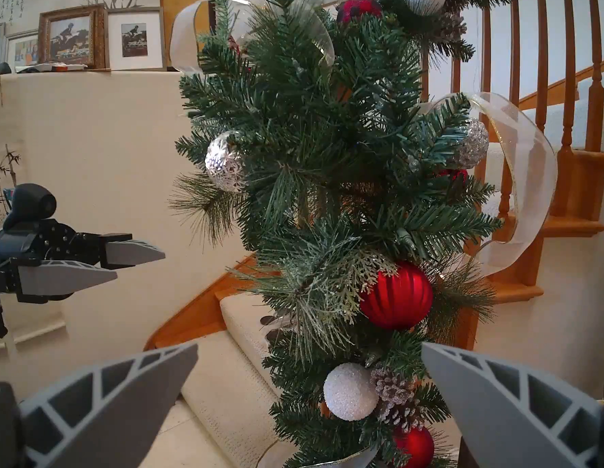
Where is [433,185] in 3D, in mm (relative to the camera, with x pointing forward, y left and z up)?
(315, -127, 49)

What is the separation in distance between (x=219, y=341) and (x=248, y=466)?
751 millimetres

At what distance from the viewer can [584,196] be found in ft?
2.69

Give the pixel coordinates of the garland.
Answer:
[332, 188]

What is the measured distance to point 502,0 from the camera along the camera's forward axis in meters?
0.57

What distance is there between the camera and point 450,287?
0.37 meters

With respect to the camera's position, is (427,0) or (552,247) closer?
(427,0)

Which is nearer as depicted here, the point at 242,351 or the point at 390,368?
the point at 390,368

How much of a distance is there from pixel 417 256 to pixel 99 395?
0.984 feet

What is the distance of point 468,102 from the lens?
0.875 ft

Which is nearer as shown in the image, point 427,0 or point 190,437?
point 427,0

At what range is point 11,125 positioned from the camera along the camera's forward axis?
1.14 m

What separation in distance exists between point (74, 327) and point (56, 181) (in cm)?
65.0

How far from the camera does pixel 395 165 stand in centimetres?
32.5

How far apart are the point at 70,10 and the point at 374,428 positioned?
6.562 feet

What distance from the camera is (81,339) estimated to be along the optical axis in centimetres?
142.4

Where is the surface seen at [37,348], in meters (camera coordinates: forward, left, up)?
(1.290, 1.173, -0.490)

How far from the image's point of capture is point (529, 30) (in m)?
0.79
